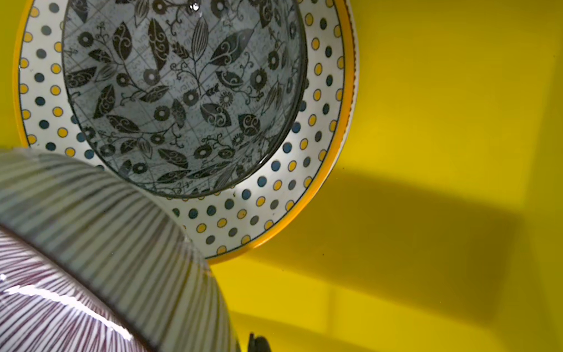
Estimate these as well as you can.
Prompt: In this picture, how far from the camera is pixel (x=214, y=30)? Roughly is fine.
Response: Roughly 19cm.

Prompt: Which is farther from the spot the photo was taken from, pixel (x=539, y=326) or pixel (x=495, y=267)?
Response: Pixel (x=495, y=267) is the farther one.

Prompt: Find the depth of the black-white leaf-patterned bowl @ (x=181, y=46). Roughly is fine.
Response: Around 20cm.

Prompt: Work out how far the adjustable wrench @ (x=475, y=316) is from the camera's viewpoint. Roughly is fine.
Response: I don't see the adjustable wrench anywhere in the frame.

